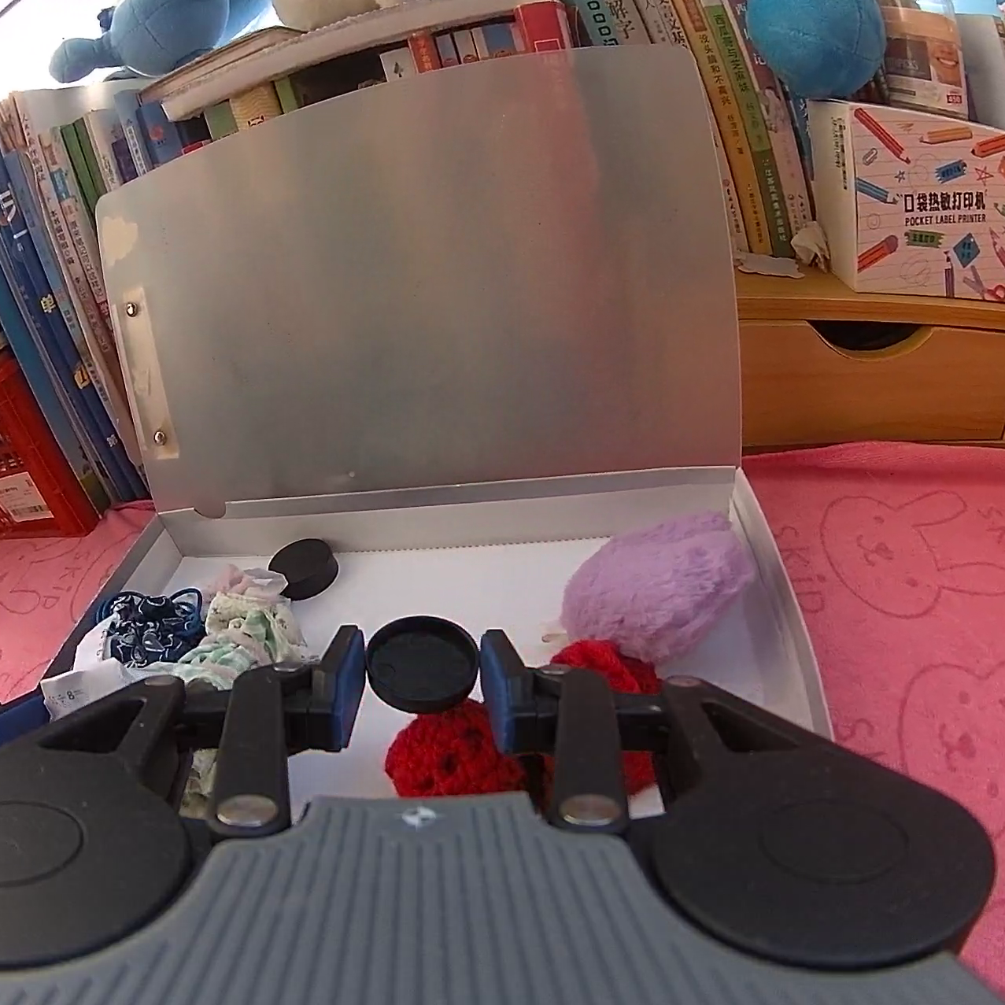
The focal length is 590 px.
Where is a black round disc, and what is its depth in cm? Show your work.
Position in the image: (420, 662)
Edge pixels: (422, 616), (422, 712)
Size in pixels = 712 - 616 = 96 px
True size: about 2.3 cm
Distance = focal length * true size / size in pixels = 590 * 2.3 / 96 = 14.1 cm
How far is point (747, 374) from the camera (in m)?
0.246
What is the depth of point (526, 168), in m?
0.212
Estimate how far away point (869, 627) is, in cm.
18.1
